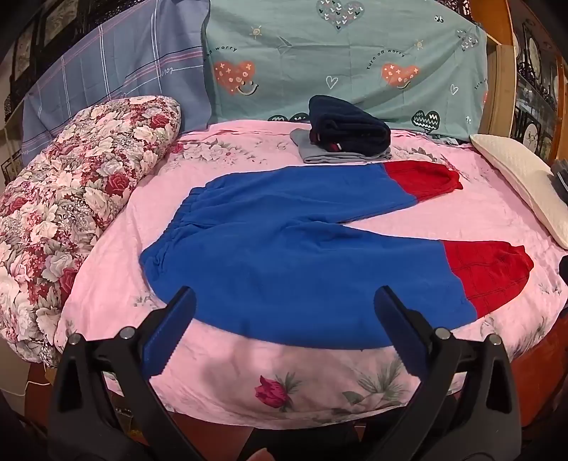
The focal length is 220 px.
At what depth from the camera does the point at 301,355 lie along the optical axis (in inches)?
6.73

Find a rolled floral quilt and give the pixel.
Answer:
(71, 198)

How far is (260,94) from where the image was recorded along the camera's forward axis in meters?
0.660

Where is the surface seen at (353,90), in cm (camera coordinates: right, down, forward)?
(24.1, -46.6, 62.1)

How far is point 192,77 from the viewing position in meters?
0.564

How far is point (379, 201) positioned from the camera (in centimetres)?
36.5

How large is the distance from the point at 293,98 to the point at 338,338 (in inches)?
28.90

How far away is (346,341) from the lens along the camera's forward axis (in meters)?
0.176

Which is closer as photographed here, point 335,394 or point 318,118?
point 335,394

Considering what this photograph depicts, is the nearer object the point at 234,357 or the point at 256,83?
the point at 234,357

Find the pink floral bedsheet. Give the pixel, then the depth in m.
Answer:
(249,376), 0.155 m

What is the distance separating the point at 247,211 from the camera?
330mm

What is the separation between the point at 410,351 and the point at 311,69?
2.559 ft

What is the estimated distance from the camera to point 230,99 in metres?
0.678

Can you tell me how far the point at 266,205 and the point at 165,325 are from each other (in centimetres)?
28.1

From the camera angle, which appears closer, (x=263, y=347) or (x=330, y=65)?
(x=263, y=347)

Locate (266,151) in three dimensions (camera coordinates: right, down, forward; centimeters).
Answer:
(-4.7, -19.6, 55.7)

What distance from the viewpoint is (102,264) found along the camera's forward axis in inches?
10.27
